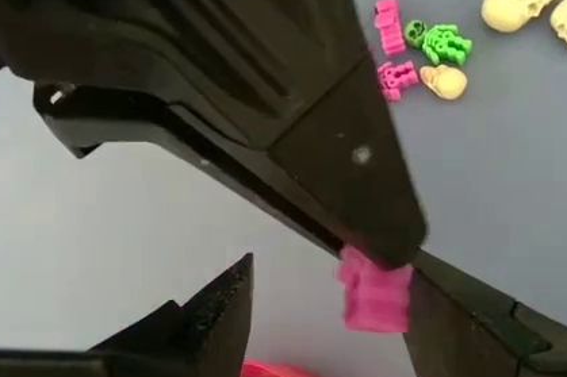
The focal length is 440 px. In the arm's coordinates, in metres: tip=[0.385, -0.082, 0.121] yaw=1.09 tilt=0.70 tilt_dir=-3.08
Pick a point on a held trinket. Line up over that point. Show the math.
Held trinket: pixel (374, 291)
Going straight down, the gripper lands at: (394, 282)
Gap right in the picture: about 0.017 m (measured in the arm's xy plane; from this camera angle, the point appears left of the landing spot)
Gap up in the picture: about -0.007 m
Picture right, in the arm's axes = (cos(yaw), sin(yaw)) = (cos(1.09), sin(1.09)) = (0.462, 0.887)
Picture up, in the arm's axes = (-sin(yaw), cos(yaw)) = (-0.887, 0.462)
Move = gap right * picture right + gap up * picture up = 0.017 * (0.462, 0.887) + (-0.007) * (-0.887, 0.462) = (0.014, 0.012) m
Target = tip + move = (0.385, -0.082) + (0.014, 0.012) = (0.399, -0.070) m
Distance to move = sqrt(0.014^2 + 0.012^2) = 0.018 m
Lined up before the move (within 0.02 m)? 0.018 < 0.02, so yes
